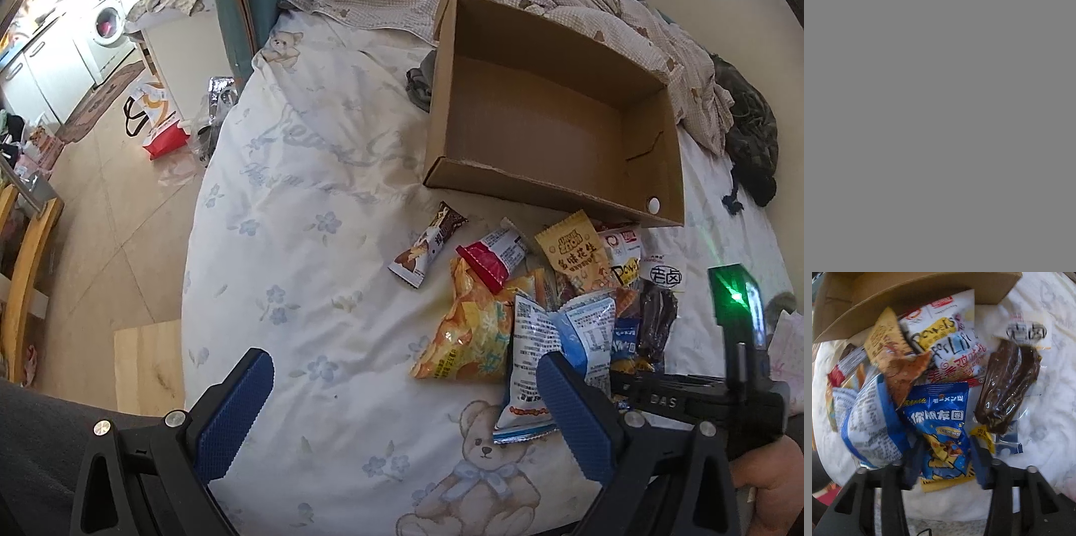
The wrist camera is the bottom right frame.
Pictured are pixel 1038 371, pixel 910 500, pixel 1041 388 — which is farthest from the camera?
pixel 910 500

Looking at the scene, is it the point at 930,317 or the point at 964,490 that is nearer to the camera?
the point at 930,317

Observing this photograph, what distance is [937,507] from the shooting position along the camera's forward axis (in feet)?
0.397

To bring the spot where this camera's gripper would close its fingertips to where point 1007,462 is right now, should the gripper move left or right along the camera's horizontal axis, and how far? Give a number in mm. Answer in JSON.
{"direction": "right", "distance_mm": 63}

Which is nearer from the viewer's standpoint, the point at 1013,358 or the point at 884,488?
the point at 884,488

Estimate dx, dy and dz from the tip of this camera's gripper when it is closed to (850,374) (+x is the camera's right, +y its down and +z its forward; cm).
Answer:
(-12.8, -7.9, 0.0)

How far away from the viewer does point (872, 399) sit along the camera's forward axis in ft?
0.279

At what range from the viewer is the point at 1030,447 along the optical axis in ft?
0.348

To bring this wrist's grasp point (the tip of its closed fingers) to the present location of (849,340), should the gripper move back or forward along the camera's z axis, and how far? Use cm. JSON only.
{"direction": "forward", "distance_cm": 3.9}

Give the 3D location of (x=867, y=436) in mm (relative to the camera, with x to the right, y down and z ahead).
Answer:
(-62, 26, 85)

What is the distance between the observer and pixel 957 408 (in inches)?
4.12

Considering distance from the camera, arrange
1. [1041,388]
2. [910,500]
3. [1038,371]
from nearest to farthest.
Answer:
[1038,371]
[1041,388]
[910,500]

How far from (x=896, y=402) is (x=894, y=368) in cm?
2.9

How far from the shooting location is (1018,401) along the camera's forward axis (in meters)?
0.091

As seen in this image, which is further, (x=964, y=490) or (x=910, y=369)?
(x=964, y=490)

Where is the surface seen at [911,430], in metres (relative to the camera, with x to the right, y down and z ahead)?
(-0.029, 0.024, 0.108)

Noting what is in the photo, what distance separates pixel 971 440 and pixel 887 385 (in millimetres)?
87

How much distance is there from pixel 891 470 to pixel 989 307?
0.207 m

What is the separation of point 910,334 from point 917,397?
0.185ft

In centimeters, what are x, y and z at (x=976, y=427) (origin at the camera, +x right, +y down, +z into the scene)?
(3.2, 2.3, 11.9)

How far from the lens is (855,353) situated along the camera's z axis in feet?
0.445

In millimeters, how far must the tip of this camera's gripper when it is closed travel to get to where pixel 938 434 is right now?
31

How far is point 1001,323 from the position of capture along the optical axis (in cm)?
12.1

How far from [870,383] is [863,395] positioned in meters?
0.012

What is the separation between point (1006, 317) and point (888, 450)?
0.201 m

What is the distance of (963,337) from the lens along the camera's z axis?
9.5cm

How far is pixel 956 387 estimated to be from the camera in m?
0.104
